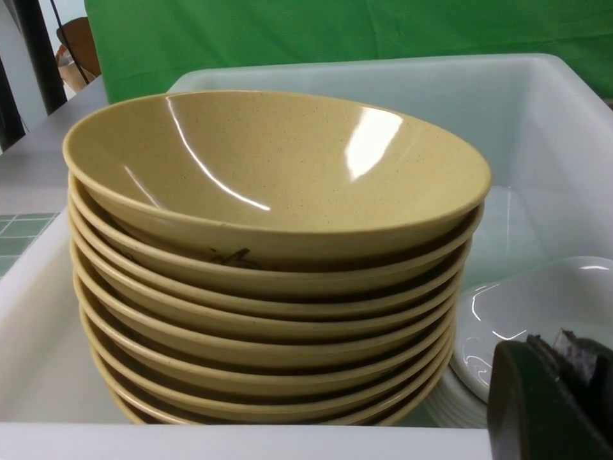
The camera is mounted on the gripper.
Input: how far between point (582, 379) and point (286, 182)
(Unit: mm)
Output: 319
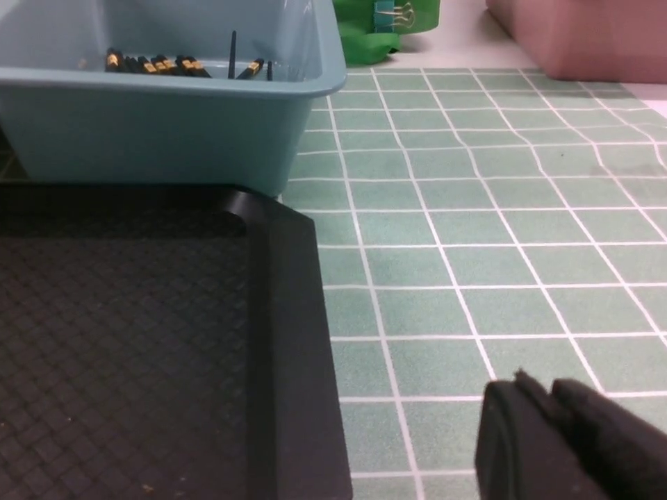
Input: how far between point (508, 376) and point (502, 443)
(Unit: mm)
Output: 224
